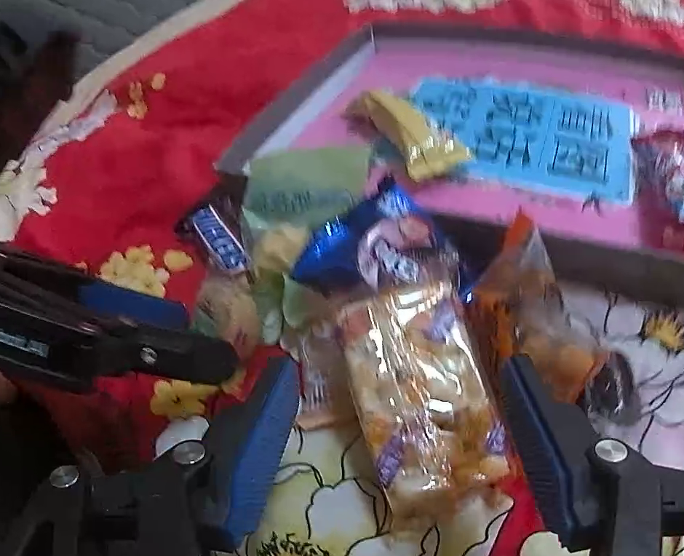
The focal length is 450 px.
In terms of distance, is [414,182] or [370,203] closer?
[370,203]

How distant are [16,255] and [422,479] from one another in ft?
0.64

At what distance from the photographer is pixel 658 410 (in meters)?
0.14

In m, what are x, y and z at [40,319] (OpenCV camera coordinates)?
(-0.083, 0.012, 0.101)

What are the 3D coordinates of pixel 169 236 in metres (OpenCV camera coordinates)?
(-0.111, -0.025, 0.270)

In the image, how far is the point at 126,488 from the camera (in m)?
0.07

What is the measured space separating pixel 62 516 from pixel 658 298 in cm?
22.6

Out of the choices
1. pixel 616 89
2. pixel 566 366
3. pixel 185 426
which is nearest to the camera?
pixel 566 366

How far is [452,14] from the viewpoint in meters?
0.40

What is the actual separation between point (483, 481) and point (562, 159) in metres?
0.20

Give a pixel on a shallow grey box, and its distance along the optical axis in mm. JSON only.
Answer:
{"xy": [662, 264], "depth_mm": 154}

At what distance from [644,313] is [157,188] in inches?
12.11

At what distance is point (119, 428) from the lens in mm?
196

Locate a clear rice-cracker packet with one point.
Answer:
(422, 395)

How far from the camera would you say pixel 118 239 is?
0.28 meters

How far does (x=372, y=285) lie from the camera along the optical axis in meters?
0.18

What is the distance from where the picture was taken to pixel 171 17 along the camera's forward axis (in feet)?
2.16

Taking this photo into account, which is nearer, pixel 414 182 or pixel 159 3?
pixel 414 182

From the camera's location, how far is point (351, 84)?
1.144ft
